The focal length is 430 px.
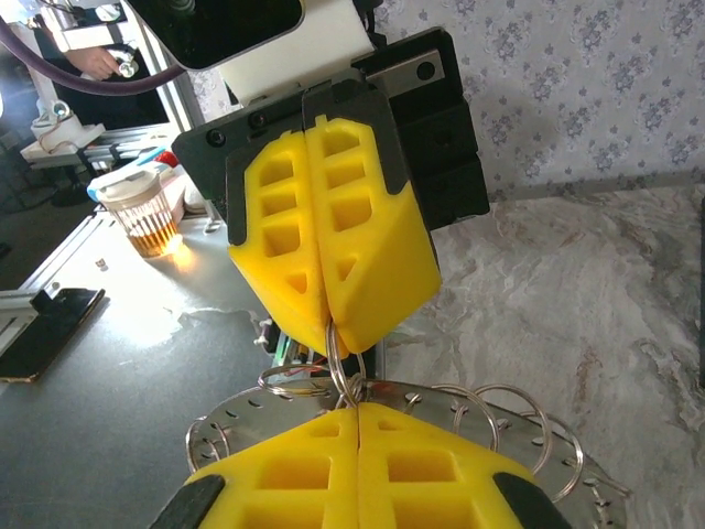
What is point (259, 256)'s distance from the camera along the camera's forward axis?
0.352ft

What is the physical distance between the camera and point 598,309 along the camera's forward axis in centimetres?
49.1

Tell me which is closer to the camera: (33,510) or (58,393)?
(33,510)

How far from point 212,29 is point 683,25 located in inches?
28.16

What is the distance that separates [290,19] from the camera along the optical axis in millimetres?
122

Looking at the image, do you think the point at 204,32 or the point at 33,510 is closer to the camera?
the point at 204,32

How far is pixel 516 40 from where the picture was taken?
1.958 feet

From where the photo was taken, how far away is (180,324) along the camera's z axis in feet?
1.87

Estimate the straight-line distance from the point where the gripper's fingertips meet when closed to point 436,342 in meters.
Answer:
0.41

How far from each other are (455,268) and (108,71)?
2.296 ft

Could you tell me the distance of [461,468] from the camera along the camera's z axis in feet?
0.21

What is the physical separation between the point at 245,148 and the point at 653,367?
0.46 meters

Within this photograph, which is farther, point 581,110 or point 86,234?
point 86,234

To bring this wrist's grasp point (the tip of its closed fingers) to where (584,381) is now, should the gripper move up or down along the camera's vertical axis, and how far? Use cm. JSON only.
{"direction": "down", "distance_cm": 8.0}

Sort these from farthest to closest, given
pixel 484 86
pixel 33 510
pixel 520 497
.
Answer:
pixel 484 86, pixel 33 510, pixel 520 497

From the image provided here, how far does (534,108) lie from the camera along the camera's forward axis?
0.65 meters

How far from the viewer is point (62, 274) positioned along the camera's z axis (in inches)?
27.73

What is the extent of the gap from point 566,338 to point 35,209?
11.092ft

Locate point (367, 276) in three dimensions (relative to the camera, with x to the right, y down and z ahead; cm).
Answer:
(0.3, 0.2, 9.6)

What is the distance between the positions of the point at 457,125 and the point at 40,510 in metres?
0.50

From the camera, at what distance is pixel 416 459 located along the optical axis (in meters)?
0.07

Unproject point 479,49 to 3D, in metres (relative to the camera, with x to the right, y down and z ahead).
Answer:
(0.178, -0.306, 0.606)

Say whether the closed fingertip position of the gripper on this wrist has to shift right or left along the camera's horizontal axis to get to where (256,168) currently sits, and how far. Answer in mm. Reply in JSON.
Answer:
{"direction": "left", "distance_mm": 29}

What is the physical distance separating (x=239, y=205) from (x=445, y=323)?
42.2 cm

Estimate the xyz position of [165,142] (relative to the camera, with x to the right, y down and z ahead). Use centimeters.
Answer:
(-46.4, -30.2, 105.5)

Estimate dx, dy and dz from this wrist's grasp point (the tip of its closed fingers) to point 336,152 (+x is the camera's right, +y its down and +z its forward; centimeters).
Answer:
(-0.6, -6.8, 3.1)

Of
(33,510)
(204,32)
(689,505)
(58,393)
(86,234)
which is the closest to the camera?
(204,32)
